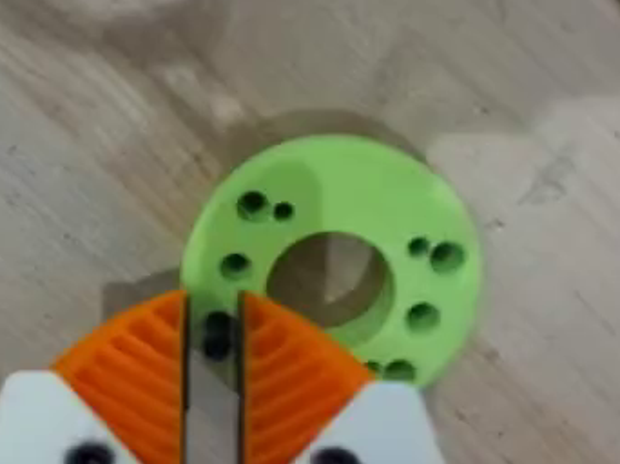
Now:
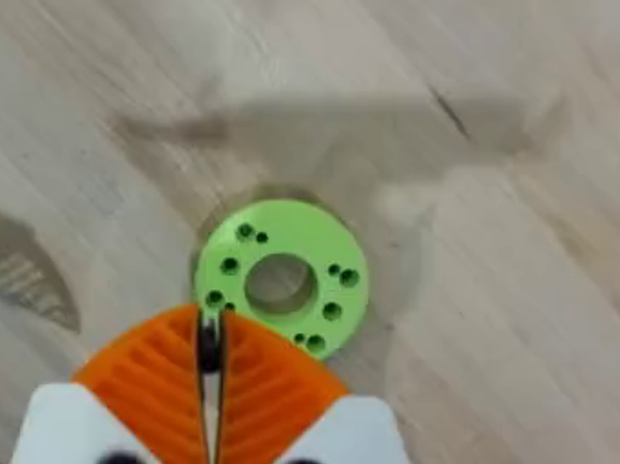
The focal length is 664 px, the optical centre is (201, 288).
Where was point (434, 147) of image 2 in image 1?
[573, 45]
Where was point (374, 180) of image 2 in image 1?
[464, 111]
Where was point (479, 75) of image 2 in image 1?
out of view
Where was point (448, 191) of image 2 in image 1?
[597, 122]
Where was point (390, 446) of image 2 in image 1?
on the gripper
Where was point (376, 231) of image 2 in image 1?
[468, 200]
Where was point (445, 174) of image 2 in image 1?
[592, 93]
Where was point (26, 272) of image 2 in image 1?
out of view
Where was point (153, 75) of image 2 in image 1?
out of view
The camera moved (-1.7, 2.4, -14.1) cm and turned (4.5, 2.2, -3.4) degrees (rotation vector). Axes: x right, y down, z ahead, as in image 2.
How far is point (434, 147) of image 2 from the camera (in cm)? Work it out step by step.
Match in image 1: (573, 45)
Lens distortion: small
Corrected for the turn = (573, 45) rotated by (-4.5, -2.2, 3.4) degrees = (544, 127)
Parallax in x = 544 − 434 = 110 px
Pixels from centre = 544 − 201 = 343 px
Depth = (focal length × move right − pixels from centre × move ahead) / parallax = (664 × (-1.7) − 343 × (-14.1)) / 110 = (-1128.8 − (-4836.3)) / 110 = 3707.5 / 110 = 33.7 cm
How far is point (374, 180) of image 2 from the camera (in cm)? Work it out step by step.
Match in image 1: (464, 111)
Lens distortion: small
Corrected for the turn = (464, 111) rotated by (-4.5, -2.2, 3.4) degrees = (439, 182)
Parallax in x = 439 − 374 = 65 px
Pixels from centre = 439 − 201 = 238 px
Depth = (focal length × move right − pixels from centre × move ahead) / parallax = (664 × (-1.7) − 238 × (-14.1)) / 65 = (-1128.8 − (-3355.8)) / 65 = 2227 / 65 = 34.3 cm
